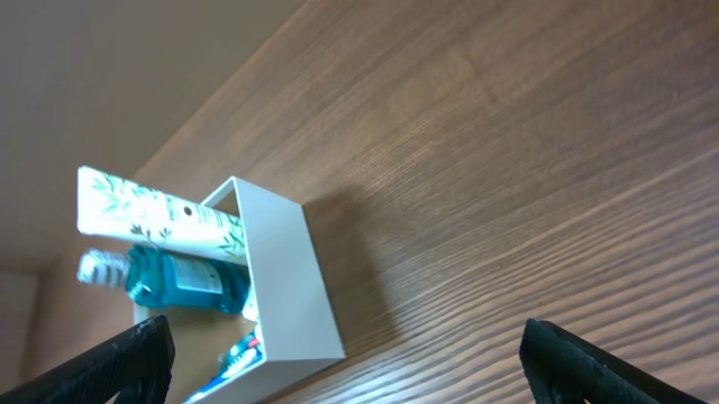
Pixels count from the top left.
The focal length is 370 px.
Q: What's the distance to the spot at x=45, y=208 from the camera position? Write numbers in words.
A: Seventy-six centimetres
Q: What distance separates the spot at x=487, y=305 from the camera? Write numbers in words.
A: Twenty-nine centimetres
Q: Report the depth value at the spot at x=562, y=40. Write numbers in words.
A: Thirty-two centimetres
